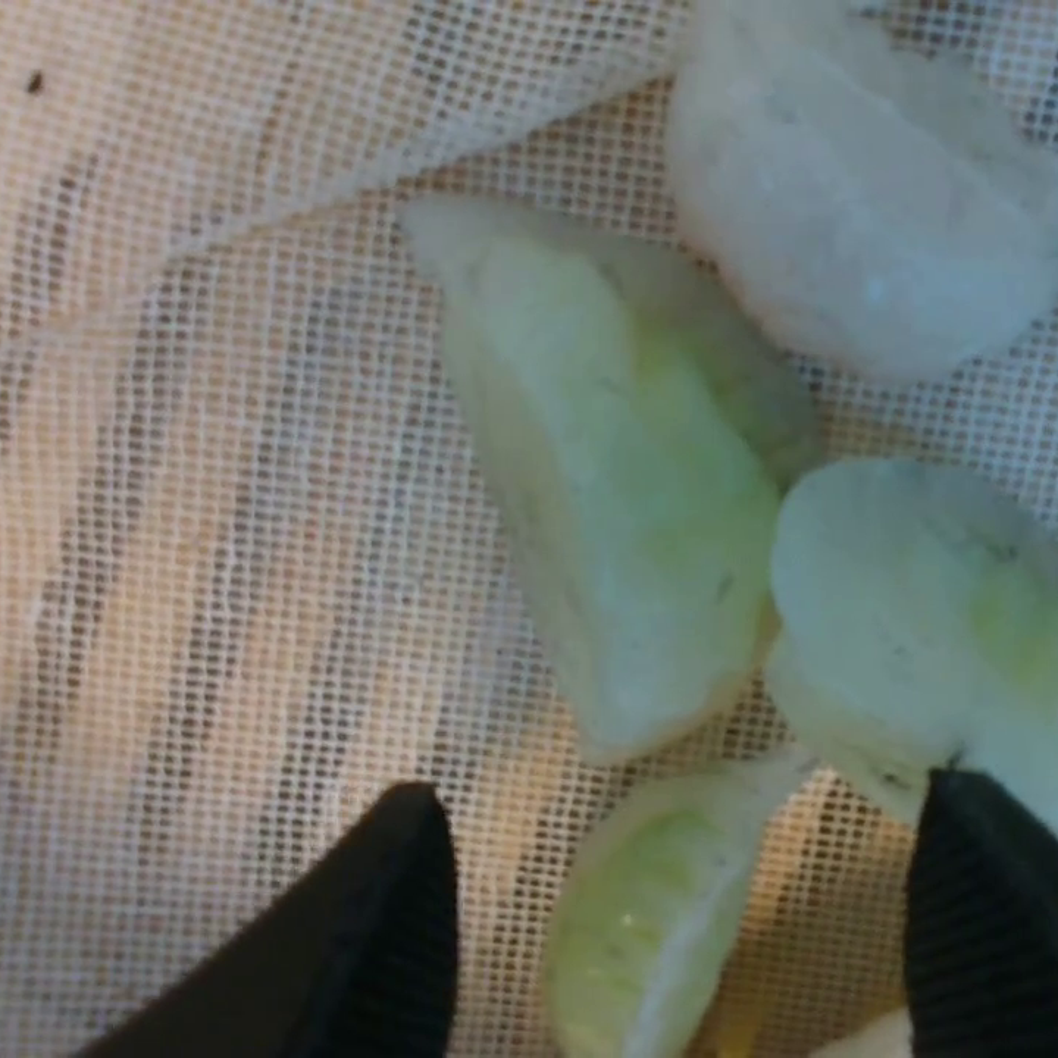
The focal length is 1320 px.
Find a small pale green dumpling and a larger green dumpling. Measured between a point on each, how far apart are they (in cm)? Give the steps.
Small pale green dumpling: pixel (631, 917), depth ≈ 14.3 cm
Larger green dumpling: pixel (1038, 678), depth ≈ 12.2 cm
Offset in the image plane ≈ 4.7 cm
Depth offset = 14.3 - 12.2 = 2.1 cm
Straight-line distance = √(offset in the image plane² + depth offset²) = √(4.7² + 2.1²) = 5.1 cm
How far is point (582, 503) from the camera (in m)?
0.119
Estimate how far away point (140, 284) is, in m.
0.140
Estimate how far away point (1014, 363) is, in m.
0.144
